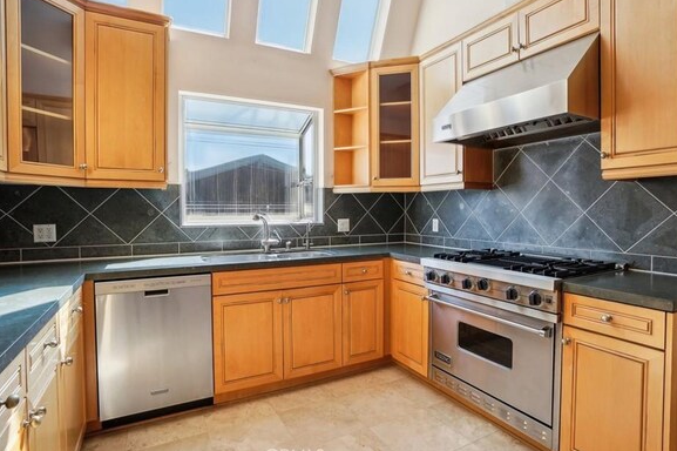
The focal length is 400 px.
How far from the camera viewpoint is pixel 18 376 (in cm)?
116

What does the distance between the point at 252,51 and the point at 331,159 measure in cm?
106

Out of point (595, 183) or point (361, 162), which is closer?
point (595, 183)

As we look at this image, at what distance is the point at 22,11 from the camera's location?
6.62ft

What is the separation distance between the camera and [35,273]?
7.30 ft

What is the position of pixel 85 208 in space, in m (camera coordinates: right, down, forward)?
(-1.68, -0.12, 2.70)

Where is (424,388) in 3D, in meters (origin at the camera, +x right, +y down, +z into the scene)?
(0.60, 1.13, 2.78)

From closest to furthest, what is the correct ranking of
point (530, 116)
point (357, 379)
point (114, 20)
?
point (530, 116) < point (114, 20) < point (357, 379)

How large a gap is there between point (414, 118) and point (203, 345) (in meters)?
2.22

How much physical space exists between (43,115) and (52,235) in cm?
81

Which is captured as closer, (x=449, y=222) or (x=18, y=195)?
(x=18, y=195)

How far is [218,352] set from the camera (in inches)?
99.1

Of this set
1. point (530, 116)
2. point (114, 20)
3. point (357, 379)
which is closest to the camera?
point (530, 116)

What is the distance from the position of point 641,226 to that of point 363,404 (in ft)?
6.27

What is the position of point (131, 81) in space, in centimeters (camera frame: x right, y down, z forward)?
(-126, -88, 245)

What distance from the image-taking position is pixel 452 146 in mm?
2813

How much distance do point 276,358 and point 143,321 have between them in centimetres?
85

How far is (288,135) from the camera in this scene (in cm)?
349

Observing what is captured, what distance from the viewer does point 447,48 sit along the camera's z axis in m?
2.77

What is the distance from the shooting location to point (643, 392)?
5.07 ft

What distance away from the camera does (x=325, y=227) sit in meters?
3.48

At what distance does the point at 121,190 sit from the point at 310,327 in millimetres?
1603

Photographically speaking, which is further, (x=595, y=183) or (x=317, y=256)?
(x=317, y=256)
